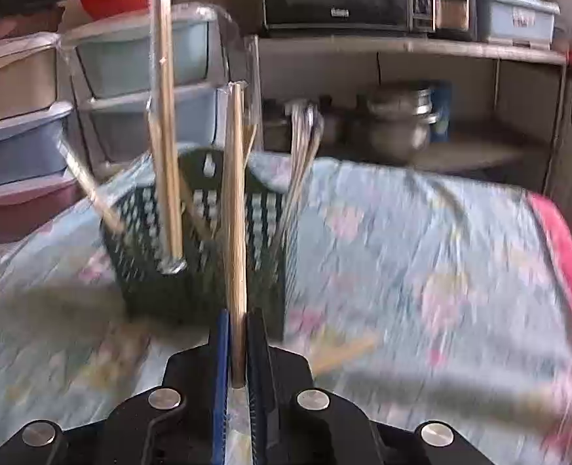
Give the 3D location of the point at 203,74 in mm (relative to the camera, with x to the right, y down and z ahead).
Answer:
(-184, -365, 865)

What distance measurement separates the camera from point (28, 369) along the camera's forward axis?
32.3 centimetres

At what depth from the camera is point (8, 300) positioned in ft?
1.345

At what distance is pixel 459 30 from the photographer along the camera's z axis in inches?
37.19

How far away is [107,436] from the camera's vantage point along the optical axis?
0.064m

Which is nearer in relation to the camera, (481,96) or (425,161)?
(425,161)

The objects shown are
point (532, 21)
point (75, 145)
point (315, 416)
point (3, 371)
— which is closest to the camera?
point (315, 416)

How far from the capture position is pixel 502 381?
30.6 cm

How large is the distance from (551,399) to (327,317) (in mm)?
240

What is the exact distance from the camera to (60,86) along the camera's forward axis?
79.0 centimetres

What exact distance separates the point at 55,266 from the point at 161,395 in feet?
1.596

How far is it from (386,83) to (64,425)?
1170mm

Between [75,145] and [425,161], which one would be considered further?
[425,161]

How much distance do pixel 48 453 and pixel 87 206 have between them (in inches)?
23.93

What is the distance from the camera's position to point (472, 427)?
0.917ft

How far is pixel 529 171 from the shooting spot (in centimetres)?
139.4

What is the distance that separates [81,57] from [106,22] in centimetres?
10.6

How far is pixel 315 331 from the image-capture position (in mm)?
384

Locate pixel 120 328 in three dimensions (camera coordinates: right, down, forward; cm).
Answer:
(-16.9, 10.0, 38.2)

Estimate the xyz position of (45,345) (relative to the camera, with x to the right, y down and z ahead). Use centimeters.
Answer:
(-24.7, 12.1, 35.4)

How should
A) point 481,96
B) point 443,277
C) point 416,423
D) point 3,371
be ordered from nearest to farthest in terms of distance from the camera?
point 416,423 < point 3,371 < point 443,277 < point 481,96

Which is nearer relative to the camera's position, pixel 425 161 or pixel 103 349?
pixel 103 349

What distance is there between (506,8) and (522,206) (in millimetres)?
838
